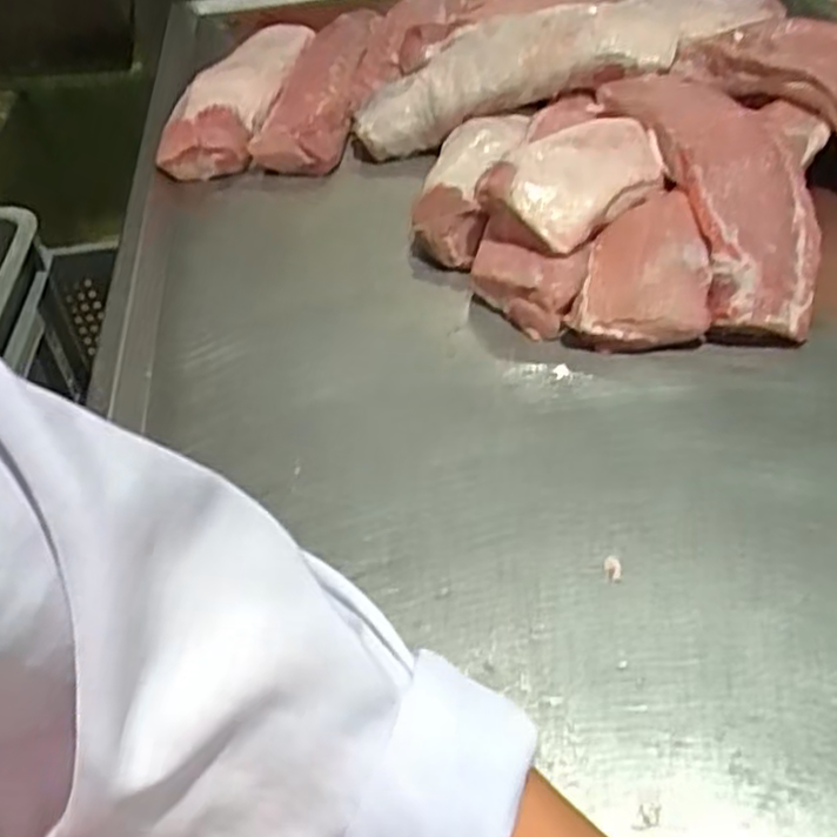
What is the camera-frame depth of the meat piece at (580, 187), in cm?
94.1
